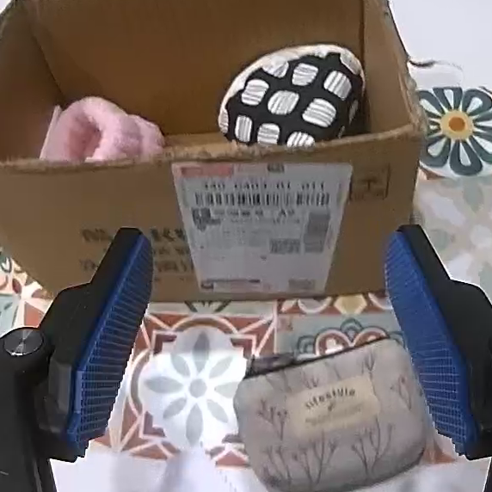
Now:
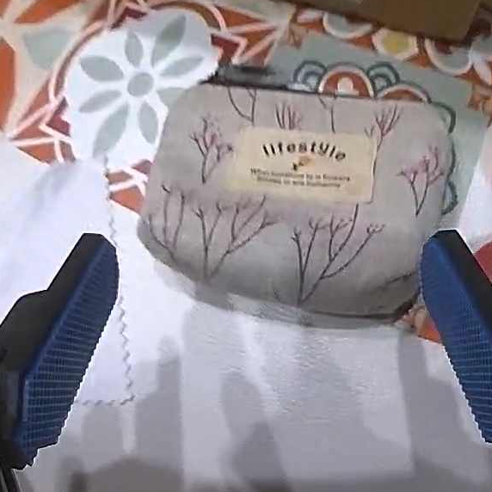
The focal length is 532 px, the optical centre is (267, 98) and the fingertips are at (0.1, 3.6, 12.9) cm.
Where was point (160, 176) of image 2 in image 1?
[256, 445]
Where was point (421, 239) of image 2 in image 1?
[417, 419]
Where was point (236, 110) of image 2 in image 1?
[277, 388]
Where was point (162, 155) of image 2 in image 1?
[249, 432]
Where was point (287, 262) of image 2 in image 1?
[355, 462]
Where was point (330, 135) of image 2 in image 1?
[340, 382]
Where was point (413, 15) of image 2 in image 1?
[358, 286]
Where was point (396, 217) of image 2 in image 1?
[399, 413]
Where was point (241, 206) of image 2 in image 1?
[313, 443]
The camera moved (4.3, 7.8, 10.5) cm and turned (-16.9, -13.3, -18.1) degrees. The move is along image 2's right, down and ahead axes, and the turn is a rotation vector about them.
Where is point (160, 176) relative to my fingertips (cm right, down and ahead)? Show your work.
Match in image 1: (256, 445)
Lens distortion: too large to triangulate
Depth by eye ≈ 17.2 cm
Right of the camera = (x - centre x) × depth / focal length = (160 - 267) × 17.2 / 532 = -3.5 cm
Down from the camera = (y - centre y) × depth / focal length = (176 - 98) × 17.2 / 532 = 2.5 cm
From the fingertips = (right, down, depth) - fingertips = (-3.5, 2.5, 17.2) - (0.1, 3.6, 12.9) = (-3.6, -1.1, 4.3) cm
Between the fingers? no
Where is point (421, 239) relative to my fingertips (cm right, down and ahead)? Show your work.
Match in image 1: (417, 419)
Lens distortion: too large to triangulate
Depth by eye ≈ 14.6 cm
Right of the camera ≈ 4.5 cm
Down from the camera ≈ 4.1 cm
From the fingertips = (right, down, depth) - fingertips = (4.5, 4.1, 14.6) - (0.1, 3.6, 12.9) = (4.4, 0.5, 1.7) cm
Between the fingers? no
